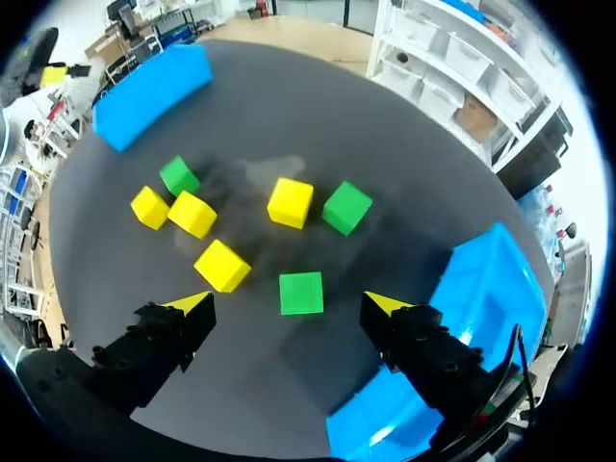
farther-by the surface at column 353, row 131 vs the surface at column 416, row 245 = 0.046 meters.
viewer distance to the surface at column 358, row 89 = 0.243 meters.
the surface at column 168, row 166 camera range = 0.179 meters.
